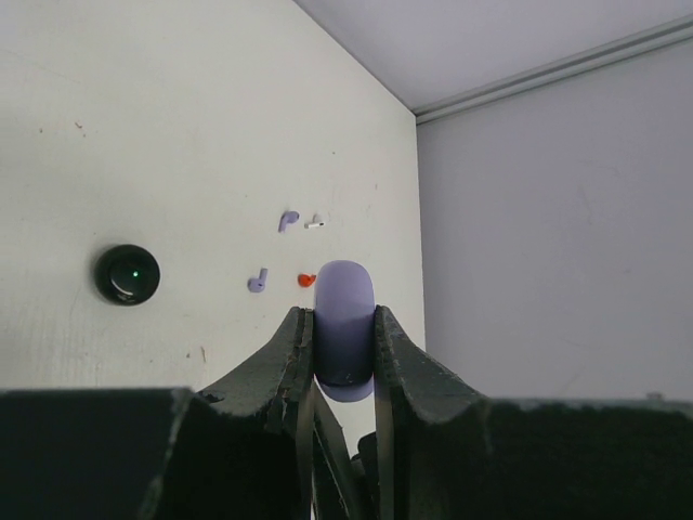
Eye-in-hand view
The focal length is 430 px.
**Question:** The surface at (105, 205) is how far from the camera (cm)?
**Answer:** 33.6

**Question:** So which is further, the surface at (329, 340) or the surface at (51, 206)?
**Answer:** surface at (51, 206)

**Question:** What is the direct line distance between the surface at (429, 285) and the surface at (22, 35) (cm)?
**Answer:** 70.2

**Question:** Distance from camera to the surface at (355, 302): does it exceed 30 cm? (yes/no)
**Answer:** No.

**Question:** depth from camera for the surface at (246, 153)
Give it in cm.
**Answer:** 46.9

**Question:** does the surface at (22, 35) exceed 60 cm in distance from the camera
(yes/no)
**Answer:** No.

